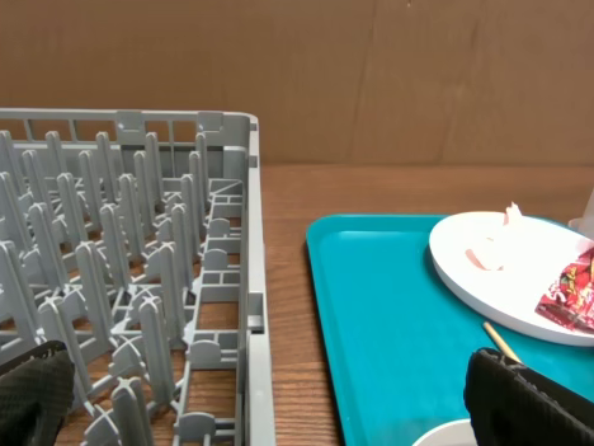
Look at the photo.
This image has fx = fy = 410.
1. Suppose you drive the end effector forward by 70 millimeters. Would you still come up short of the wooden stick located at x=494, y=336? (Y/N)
Y
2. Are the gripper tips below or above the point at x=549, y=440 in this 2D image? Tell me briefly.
In the 2D image, the gripper tips are above the point at x=549, y=440.
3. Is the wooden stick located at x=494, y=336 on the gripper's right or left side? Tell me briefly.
The wooden stick located at x=494, y=336? right.
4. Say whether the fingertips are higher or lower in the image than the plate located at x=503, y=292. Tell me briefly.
In the image, the fingertips appear lower than the plate located at x=503, y=292.
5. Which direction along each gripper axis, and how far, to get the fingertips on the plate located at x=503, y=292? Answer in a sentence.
Go 207 millimeters to the right, 148 millimeters down and 229 millimeters forward.
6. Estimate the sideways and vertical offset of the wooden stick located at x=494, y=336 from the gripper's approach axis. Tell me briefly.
You'd move 174 millimeters to the right and 151 millimeters down.
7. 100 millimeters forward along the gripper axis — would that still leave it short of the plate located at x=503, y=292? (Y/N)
Y
